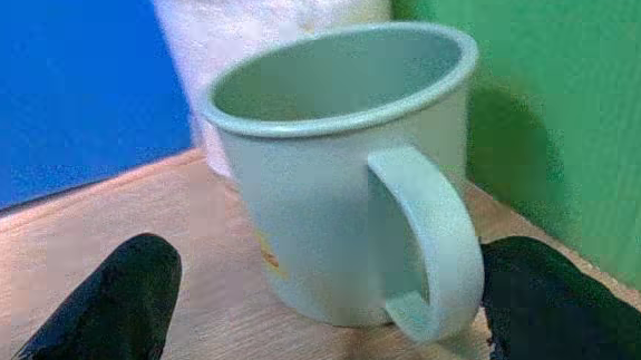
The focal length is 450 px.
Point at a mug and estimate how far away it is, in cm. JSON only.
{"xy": [342, 124], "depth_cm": 10.3}
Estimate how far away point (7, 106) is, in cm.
25.2
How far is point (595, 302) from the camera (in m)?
0.070
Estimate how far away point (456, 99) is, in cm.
11.7
